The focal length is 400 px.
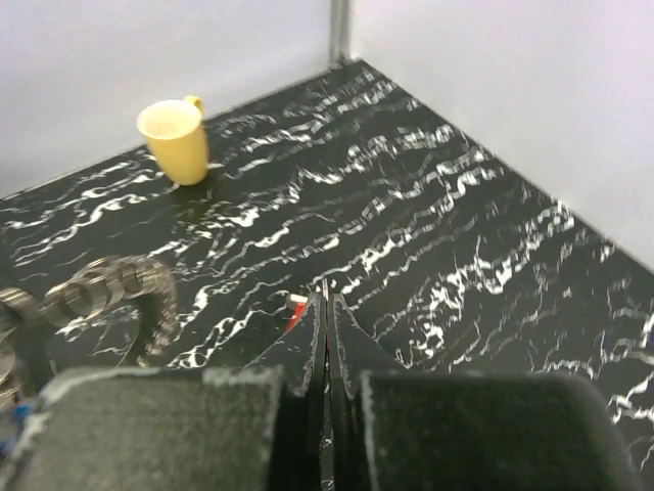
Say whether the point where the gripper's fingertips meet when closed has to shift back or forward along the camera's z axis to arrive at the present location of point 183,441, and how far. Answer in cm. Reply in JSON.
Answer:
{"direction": "back", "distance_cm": 11.7}

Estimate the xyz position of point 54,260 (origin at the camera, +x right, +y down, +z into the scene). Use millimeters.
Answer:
(-371, 14, 531)

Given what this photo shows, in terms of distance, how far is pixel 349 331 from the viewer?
105 mm

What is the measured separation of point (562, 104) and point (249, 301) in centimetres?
50.3

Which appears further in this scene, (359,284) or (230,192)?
(230,192)

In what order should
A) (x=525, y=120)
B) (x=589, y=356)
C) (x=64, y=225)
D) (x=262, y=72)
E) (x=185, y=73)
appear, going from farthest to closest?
(x=262, y=72) → (x=185, y=73) → (x=525, y=120) → (x=64, y=225) → (x=589, y=356)

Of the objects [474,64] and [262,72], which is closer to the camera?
[474,64]

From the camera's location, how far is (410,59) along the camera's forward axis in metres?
0.733

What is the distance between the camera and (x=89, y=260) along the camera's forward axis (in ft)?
1.749

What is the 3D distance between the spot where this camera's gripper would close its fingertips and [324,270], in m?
0.388

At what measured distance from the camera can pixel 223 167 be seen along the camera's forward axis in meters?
0.641

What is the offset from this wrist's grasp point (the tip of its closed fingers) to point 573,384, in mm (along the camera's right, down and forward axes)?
(22, -8, -115)

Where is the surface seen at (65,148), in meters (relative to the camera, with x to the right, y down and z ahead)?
(-0.441, -0.168, 0.658)

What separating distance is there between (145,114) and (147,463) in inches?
23.82

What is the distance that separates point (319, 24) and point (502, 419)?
88.8 cm

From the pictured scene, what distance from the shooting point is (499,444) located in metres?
0.030

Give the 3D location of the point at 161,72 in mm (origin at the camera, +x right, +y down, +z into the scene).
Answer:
(-285, -299, 669)

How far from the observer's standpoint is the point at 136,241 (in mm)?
552

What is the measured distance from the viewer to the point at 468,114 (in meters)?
0.689

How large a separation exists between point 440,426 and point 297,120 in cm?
72.8

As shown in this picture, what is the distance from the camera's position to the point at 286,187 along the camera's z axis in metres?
0.619

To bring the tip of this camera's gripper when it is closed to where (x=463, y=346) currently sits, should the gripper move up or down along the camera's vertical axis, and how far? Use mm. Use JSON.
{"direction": "down", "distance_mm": 97}

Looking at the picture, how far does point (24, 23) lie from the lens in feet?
1.698

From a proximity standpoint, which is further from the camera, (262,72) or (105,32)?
(262,72)

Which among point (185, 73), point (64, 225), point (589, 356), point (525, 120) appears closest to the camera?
point (589, 356)

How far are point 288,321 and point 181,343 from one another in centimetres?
40.7

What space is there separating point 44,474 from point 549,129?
2.230 ft
